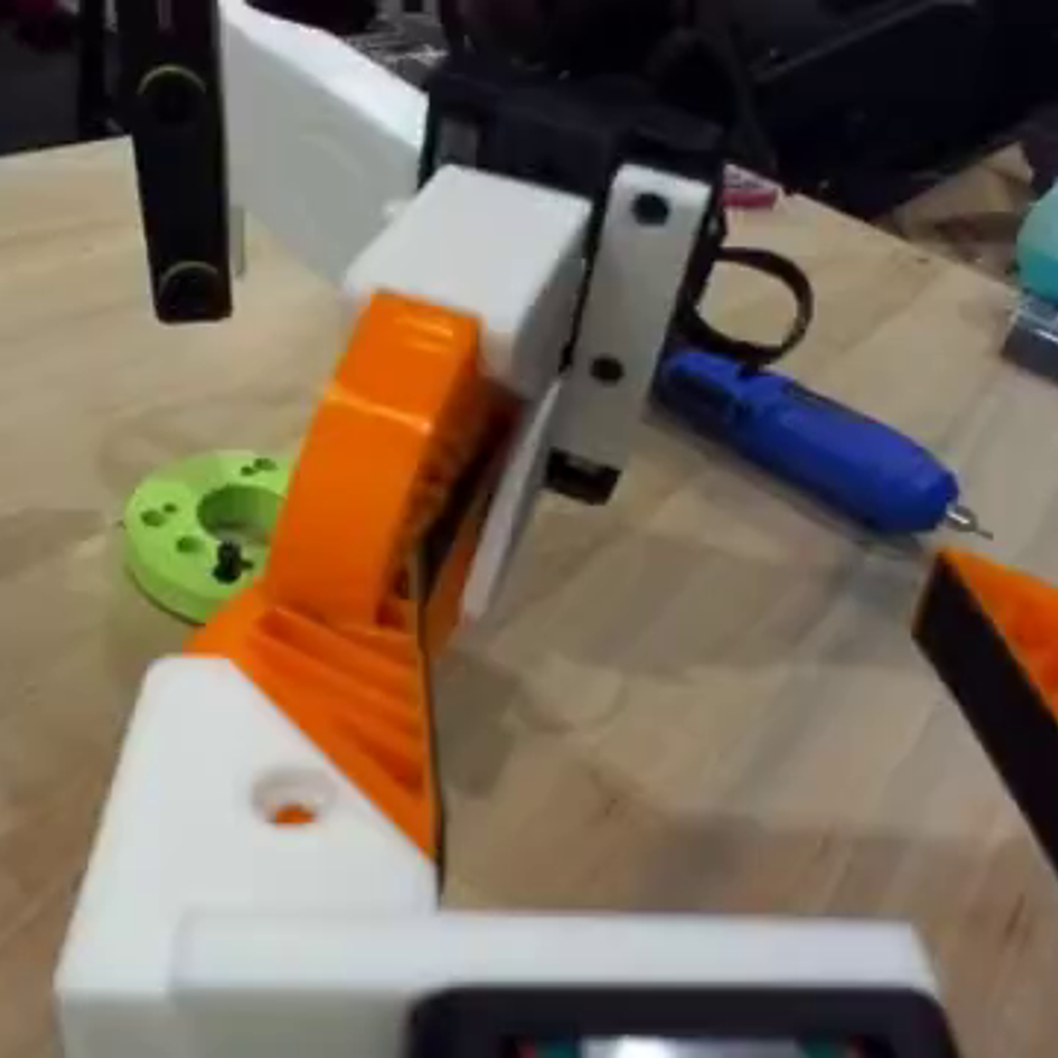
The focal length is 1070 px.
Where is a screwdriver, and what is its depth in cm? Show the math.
Location: (830, 451)
Endpoints: (806, 489), (845, 411)
Apparent span = √((845 − 806)² + (489 − 411)²) = 87 px
Actual span ≈ 4.3 cm
Distance from the camera = focal length × actual span ÷ apparent span = 1070 × 4.3 ÷ 87 = 52.9 cm
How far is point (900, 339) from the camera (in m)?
0.736
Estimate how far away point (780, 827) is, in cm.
37.1
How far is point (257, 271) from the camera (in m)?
0.610
